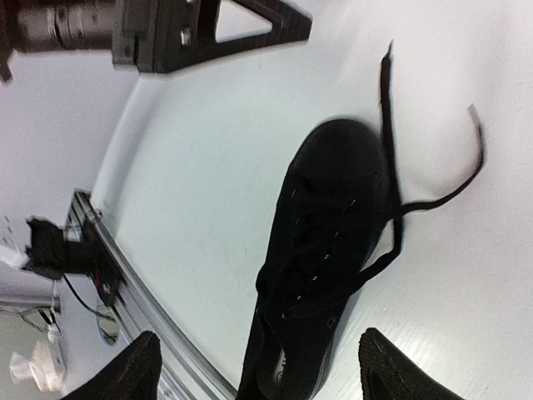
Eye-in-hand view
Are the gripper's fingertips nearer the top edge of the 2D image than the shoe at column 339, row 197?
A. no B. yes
A
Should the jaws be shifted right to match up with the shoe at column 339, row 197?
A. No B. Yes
B
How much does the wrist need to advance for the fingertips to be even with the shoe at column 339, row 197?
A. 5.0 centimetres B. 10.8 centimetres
B
